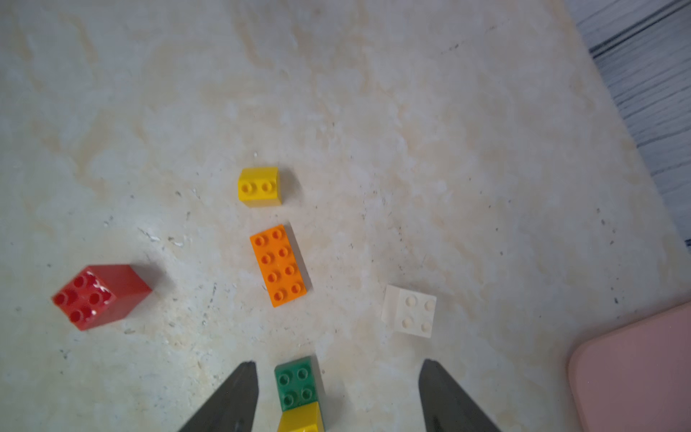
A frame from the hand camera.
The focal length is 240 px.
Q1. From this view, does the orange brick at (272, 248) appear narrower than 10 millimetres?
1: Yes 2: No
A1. 2

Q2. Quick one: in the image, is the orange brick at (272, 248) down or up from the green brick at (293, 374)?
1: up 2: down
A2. 1

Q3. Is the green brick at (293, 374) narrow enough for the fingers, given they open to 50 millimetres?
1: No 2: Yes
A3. 2

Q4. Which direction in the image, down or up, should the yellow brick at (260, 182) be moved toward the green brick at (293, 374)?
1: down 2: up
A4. 1

